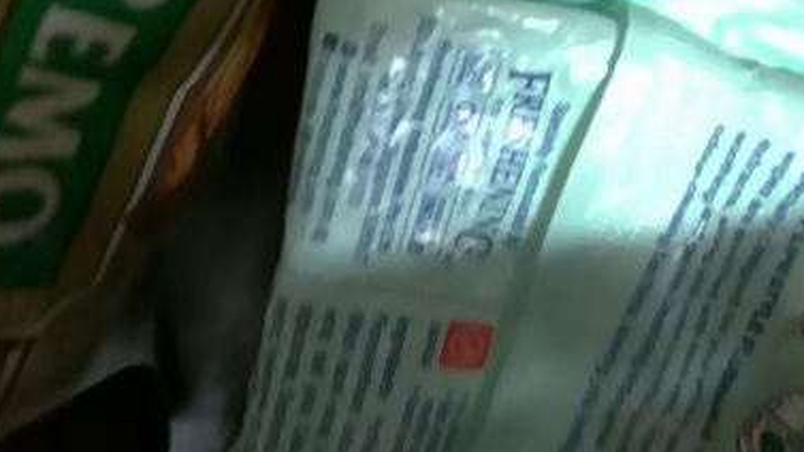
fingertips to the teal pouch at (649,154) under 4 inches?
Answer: yes
